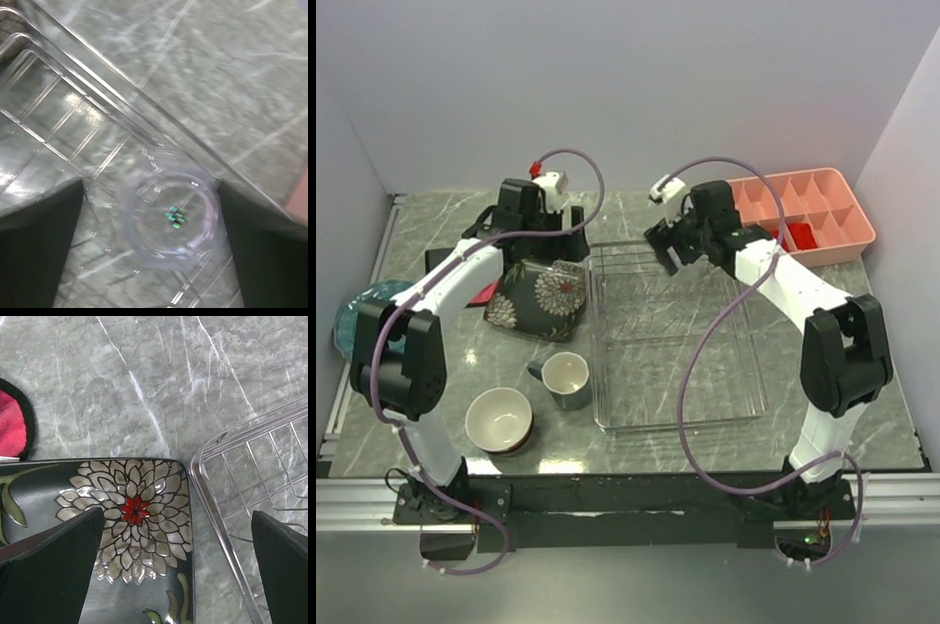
* **lateral correction for the square dark plate located at [133, 522]:** Left 48 millimeters
* **end effector approach distance the square dark plate located at [133, 522]:** 59 millimeters
